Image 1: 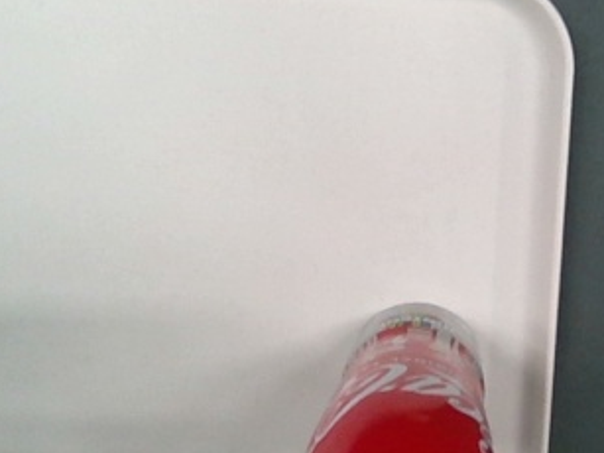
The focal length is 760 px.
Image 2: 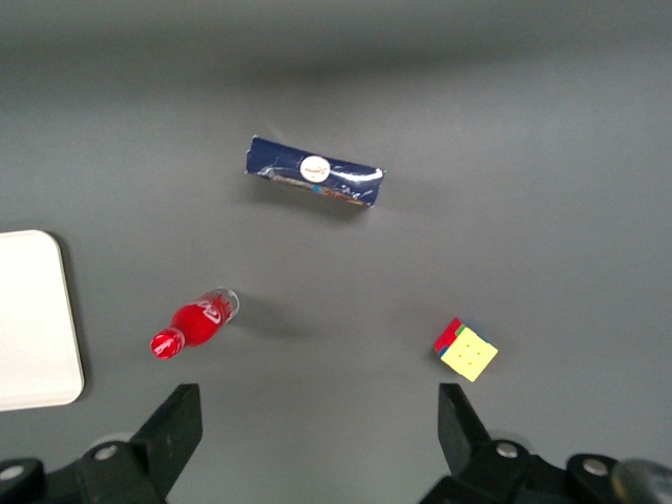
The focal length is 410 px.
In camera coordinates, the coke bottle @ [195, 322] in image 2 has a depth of 0.474 metres.
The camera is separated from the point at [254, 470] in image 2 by 0.630 metres.
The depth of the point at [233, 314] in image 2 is 0.583 metres.
